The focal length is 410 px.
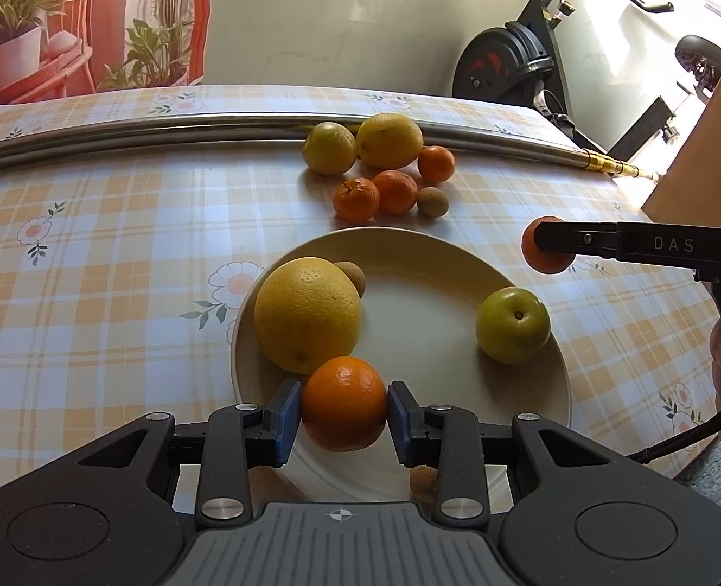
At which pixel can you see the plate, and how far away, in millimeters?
(528, 390), 231 millimeters

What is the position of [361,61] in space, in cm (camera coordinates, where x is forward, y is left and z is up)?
(134.9, -1.0, 86.8)

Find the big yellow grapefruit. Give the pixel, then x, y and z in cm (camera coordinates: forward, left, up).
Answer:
(307, 313), at (17.7, 2.3, -0.9)

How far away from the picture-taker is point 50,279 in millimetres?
210

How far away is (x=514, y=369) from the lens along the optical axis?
24.2 cm

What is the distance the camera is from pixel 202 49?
3.224ft

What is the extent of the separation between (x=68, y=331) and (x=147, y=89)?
354 millimetres

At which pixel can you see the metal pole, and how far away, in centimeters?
(133, 130), 29.9 centimeters

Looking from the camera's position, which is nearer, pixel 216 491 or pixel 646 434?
pixel 216 491

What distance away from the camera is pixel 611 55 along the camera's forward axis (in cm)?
99.2

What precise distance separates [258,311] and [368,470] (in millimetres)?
92

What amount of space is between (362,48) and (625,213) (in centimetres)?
121.7

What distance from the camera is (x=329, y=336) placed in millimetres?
181

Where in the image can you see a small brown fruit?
[352, 276]

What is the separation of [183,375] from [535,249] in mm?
213

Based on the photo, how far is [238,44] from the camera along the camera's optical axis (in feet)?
3.74

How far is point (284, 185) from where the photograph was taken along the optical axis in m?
0.32

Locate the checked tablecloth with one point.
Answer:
[78, 279]

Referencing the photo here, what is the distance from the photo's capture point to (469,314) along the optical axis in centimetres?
26.7

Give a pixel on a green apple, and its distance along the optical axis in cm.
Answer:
[512,324], 22.1 cm

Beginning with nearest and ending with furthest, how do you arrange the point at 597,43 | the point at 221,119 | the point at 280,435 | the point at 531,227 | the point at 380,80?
1. the point at 280,435
2. the point at 531,227
3. the point at 221,119
4. the point at 597,43
5. the point at 380,80

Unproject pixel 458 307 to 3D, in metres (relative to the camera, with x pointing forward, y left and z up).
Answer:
(0.269, -0.066, -0.010)

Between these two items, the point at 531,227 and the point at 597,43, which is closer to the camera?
the point at 531,227
